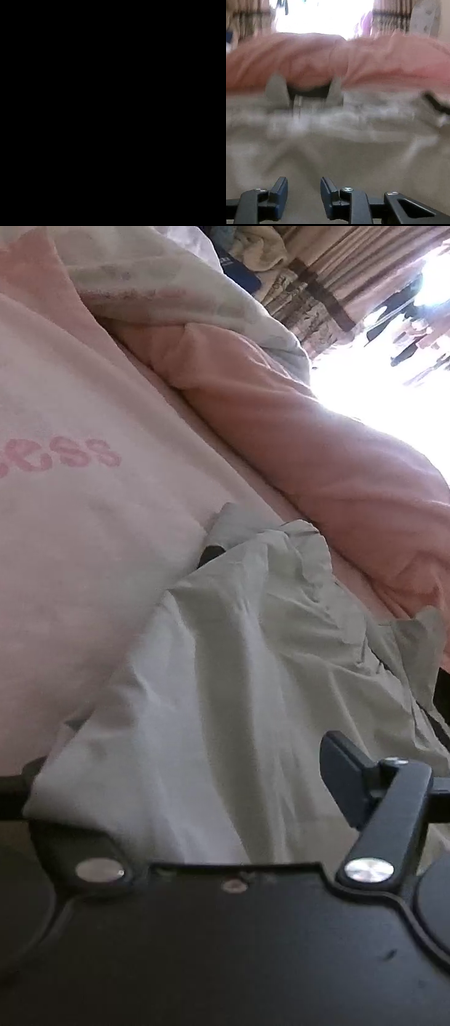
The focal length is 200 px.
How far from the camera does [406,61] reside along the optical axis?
2.290 feet

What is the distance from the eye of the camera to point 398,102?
0.392m

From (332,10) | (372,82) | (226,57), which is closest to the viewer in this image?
(226,57)

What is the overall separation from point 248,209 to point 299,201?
116 mm

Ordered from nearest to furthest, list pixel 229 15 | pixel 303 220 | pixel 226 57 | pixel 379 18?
pixel 303 220
pixel 226 57
pixel 229 15
pixel 379 18

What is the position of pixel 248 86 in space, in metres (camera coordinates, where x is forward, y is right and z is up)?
(0.559, -0.259, 0.080)

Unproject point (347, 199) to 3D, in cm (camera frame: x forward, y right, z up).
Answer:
(9.0, 0.5, -4.1)

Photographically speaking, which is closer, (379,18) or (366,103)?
(366,103)

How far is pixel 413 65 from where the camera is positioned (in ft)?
2.274

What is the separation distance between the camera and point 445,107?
1.038 ft

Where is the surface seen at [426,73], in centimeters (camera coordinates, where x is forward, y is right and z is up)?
(69.0, 32.5, 14.3)

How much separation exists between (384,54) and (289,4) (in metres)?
2.694

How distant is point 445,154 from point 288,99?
30.5cm

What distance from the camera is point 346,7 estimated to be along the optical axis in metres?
2.704

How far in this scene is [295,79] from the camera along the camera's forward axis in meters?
0.616

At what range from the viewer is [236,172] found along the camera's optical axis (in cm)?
20.4

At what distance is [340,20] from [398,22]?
923 mm

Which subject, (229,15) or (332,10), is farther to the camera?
(332,10)

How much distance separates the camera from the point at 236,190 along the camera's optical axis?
17.8cm

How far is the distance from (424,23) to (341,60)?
6.561 ft

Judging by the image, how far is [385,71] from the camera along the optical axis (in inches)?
26.06

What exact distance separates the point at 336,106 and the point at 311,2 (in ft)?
9.800

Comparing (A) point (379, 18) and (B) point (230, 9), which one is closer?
(B) point (230, 9)
